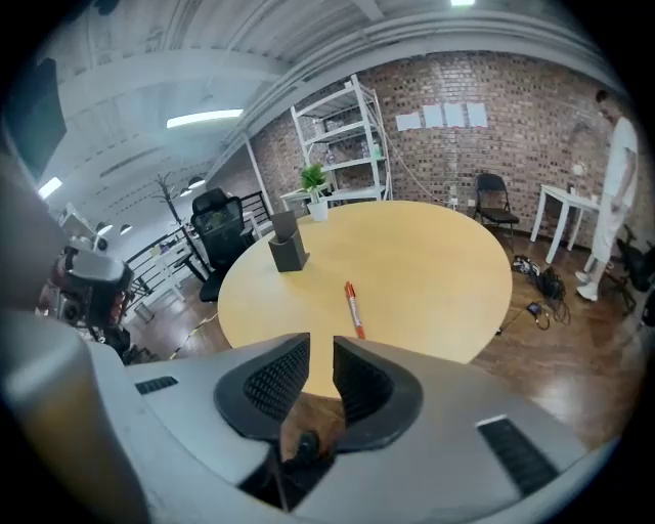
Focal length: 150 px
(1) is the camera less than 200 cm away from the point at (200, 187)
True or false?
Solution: false
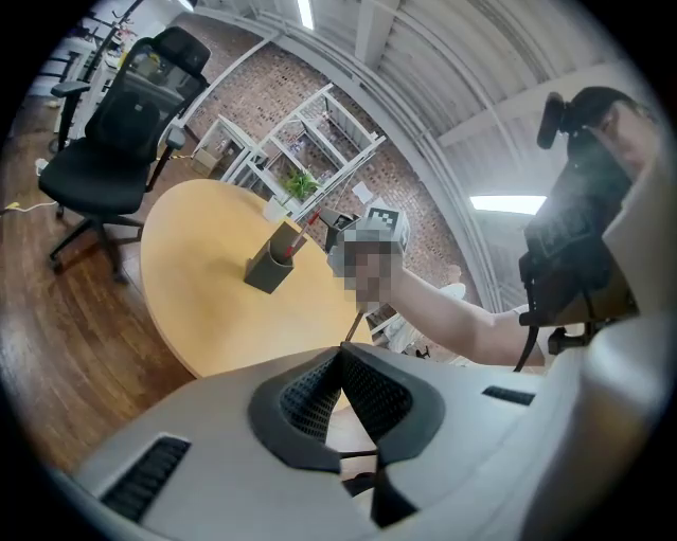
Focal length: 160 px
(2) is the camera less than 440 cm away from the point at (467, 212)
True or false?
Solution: true
